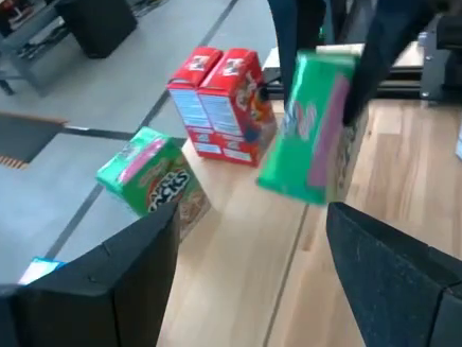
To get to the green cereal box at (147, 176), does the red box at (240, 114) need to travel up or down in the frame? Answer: down
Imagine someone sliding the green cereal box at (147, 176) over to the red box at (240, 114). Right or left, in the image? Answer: right
